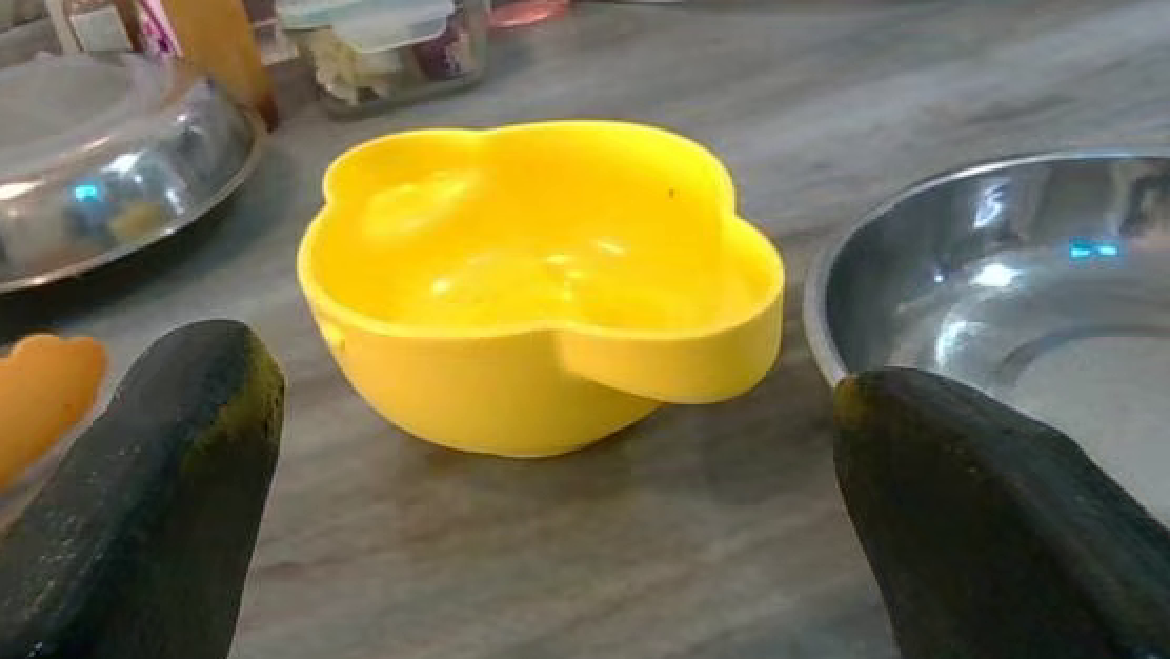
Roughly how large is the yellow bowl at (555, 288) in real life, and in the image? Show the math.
Real size ≈ 10.2 cm
Edges: (307, 303), (784, 276)
Size in pixels = √((784 − 307)² + (303 − 276)²) = 478 px
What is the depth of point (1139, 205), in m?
0.22
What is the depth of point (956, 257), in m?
0.23
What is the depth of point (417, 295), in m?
0.25
